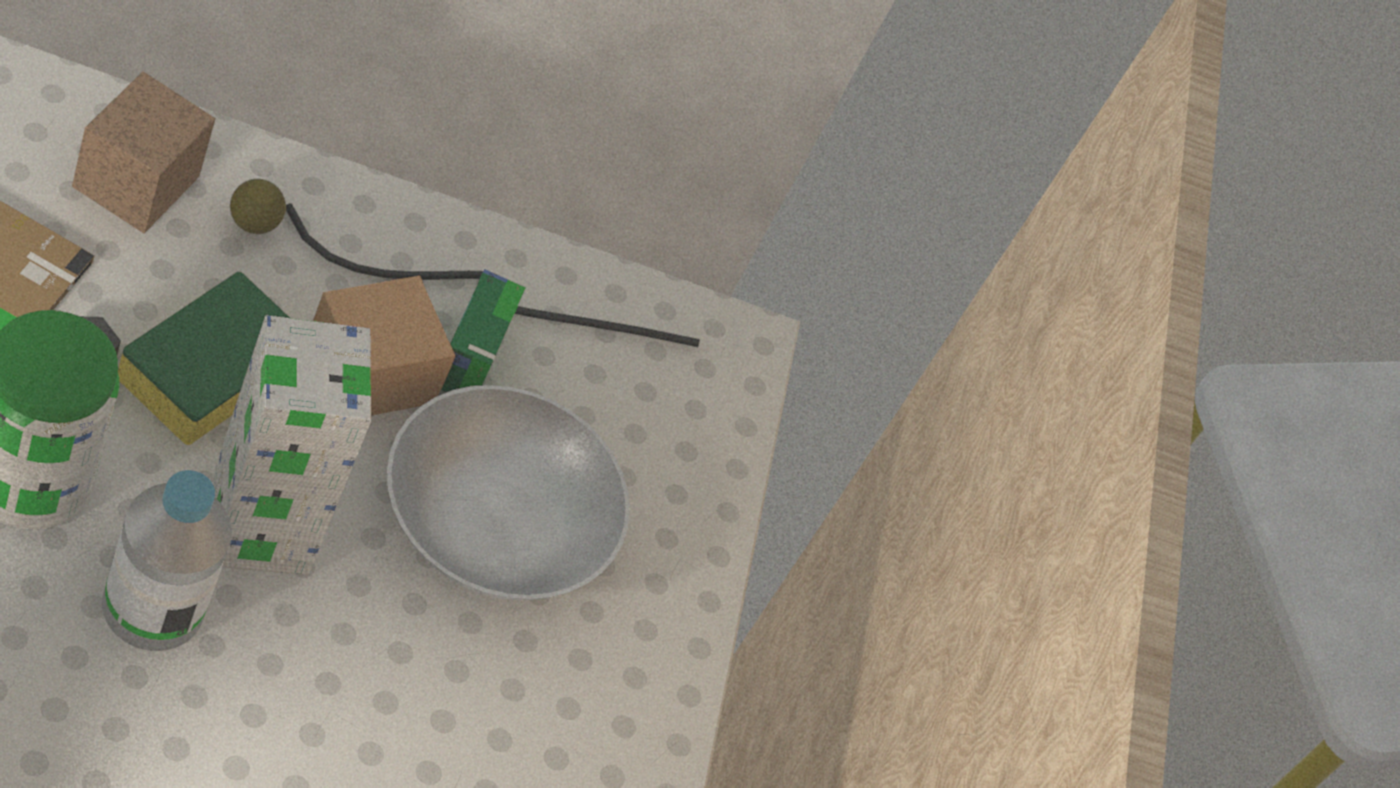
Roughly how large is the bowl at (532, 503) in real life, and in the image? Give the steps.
True span ≈ 16.9 cm
Endpoints: (392, 447), (623, 539)
Span in the image = √((623 − 392)² + (539 − 447)²) = 249 px
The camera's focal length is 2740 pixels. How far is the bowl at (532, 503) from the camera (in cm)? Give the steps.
Depth = focal length × true span / span in the image = 2740 × 16.9 / 249 = 186.0 cm
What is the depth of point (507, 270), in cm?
202.1
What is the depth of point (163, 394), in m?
1.830
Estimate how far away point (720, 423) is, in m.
2.004
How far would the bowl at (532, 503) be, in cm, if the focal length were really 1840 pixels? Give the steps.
Depth = focal length × true span / span in the image = 1840 × 16.9 / 249 = 124.9 cm
